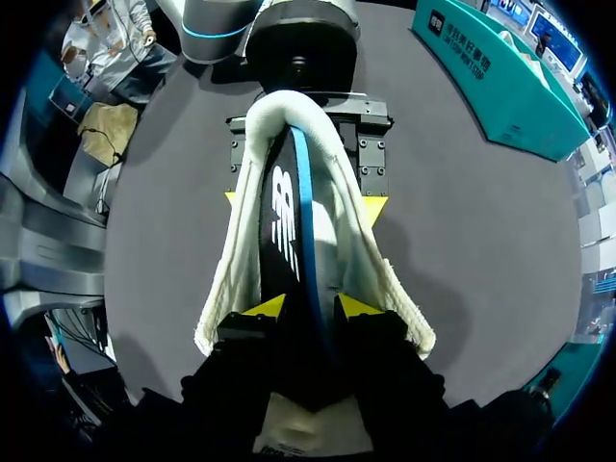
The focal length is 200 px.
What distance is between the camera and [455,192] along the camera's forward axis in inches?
7.27

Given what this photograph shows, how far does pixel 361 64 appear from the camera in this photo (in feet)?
0.804

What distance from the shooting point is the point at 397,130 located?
209 mm

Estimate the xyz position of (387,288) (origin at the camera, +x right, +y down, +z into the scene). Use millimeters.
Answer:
(35, 32, 89)

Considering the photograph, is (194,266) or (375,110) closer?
(375,110)

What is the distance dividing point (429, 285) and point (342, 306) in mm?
123

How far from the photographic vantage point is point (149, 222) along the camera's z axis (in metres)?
0.210

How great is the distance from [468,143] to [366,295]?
24.7 cm

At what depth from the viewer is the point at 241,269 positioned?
0.105 metres

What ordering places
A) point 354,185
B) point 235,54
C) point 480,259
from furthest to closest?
point 235,54, point 480,259, point 354,185

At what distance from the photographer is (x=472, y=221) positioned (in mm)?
175

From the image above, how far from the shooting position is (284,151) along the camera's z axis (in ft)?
0.330

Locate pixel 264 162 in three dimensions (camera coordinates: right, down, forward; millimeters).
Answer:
(-26, -33, 106)

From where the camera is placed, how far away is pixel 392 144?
20.5 centimetres

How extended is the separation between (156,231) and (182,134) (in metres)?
0.147

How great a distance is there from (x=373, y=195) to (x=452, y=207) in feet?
0.386

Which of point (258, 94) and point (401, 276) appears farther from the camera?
point (258, 94)

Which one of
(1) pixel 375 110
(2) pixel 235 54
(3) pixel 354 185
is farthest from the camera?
(2) pixel 235 54

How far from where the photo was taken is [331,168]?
9.7 centimetres

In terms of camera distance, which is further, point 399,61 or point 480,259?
point 399,61

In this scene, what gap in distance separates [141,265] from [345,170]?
279mm

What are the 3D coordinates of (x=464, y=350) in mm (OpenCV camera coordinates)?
(165, 141, 141)

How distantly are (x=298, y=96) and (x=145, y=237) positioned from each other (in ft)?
0.869
